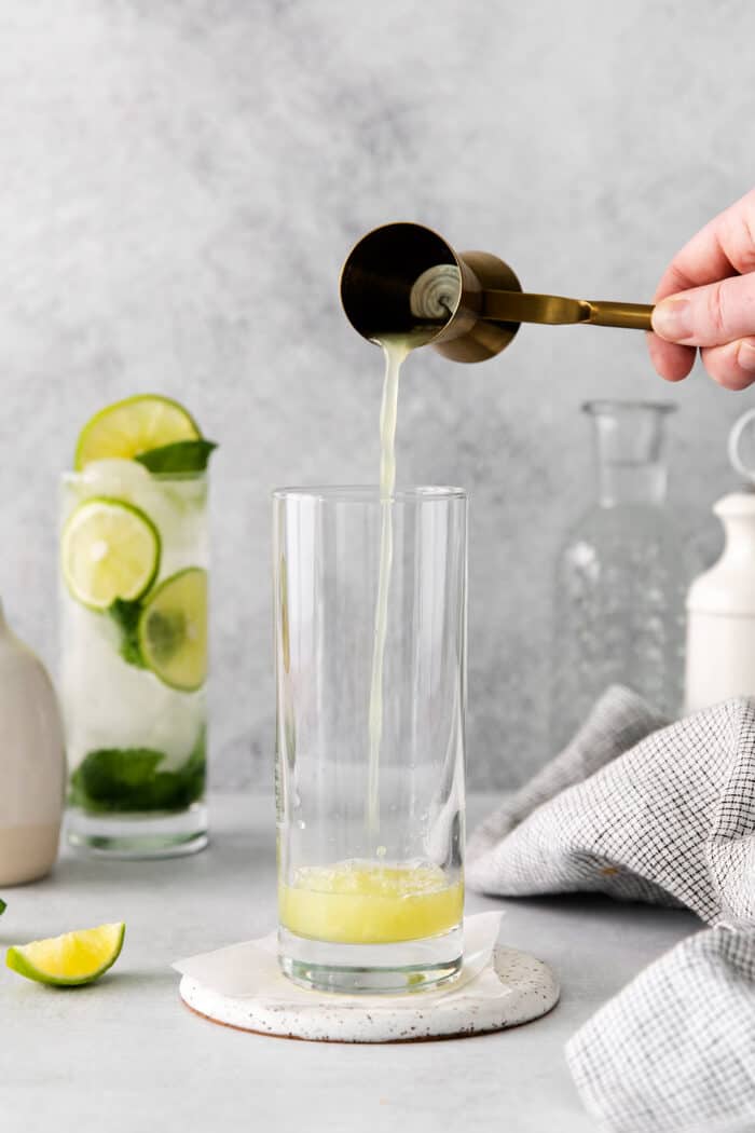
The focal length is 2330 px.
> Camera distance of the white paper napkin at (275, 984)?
That's 28.3 inches.
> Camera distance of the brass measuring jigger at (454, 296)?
That's 31.2 inches.
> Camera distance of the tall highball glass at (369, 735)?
That's 27.8 inches.
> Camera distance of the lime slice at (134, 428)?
That's 35.6 inches.
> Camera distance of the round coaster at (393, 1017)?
That's 27.3 inches.
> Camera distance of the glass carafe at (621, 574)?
That's 39.5 inches.
